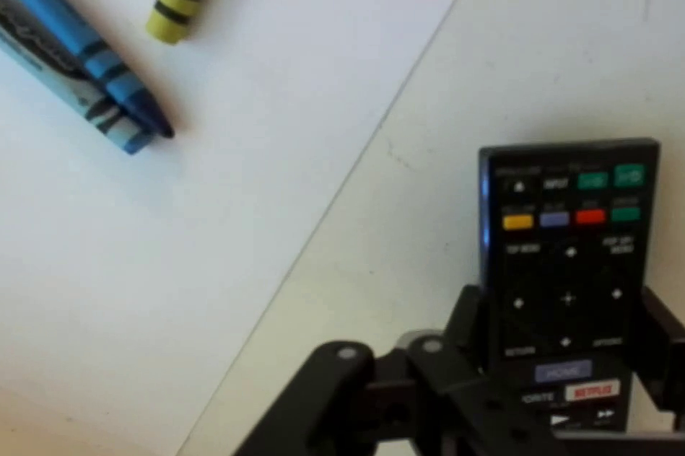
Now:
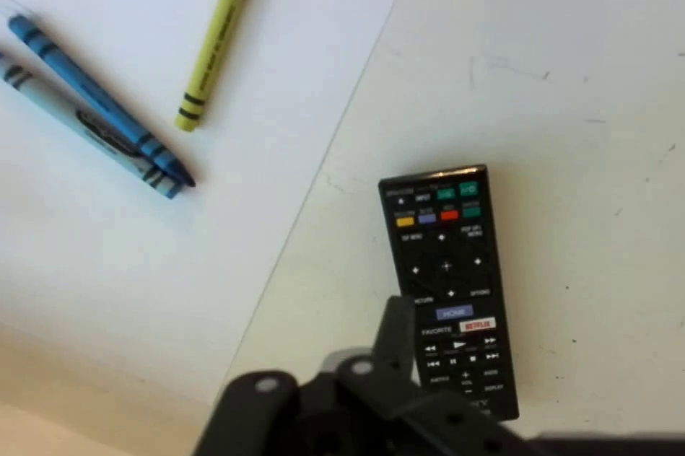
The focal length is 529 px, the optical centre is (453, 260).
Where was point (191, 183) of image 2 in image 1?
[167, 132]
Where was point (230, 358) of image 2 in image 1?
[204, 401]
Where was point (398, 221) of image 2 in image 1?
[505, 220]
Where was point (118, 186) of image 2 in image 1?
[46, 126]
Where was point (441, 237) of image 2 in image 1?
[570, 251]
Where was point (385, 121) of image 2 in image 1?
[494, 60]
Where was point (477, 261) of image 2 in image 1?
[616, 293]
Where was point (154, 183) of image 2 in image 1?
[104, 126]
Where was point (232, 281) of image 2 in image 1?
[219, 290]
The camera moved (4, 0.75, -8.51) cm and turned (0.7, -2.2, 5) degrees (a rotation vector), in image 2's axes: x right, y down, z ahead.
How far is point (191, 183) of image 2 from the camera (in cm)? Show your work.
Same point in image 1: (167, 132)
Lens distortion: small
Corrected for the turn = (167, 132) rotated by (-0.7, 2.2, -5) degrees = (184, 165)
Parallax in y = 165 - 183 = -18 px
Pixels from centre = 165 - 260 = -95 px
Depth = (focal length × move down - pixels from centre × move ahead) / parallax = (529 × 0.75 - (-95) × (-8.51)) / (-18) = (396.75 - 808.45) / (-18) = -411.7 / (-18) = 22.9 cm
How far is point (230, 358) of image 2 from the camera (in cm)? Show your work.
Same point in image 1: (204, 401)
Lens distortion: small
Corrected for the turn = (204, 401) rotated by (-0.7, 2.2, -5) degrees = (241, 426)
Parallax in y = 426 - 358 = 68 px
Pixels from centre = 426 - 260 = 166 px
Depth = (focal length × move down - pixels from centre × move ahead) / parallax = (529 × 0.75 - 166 × (-8.51)) / 68 = (396.75 - (-1412.66)) / 68 = 1809.41 / 68 = 26.6 cm
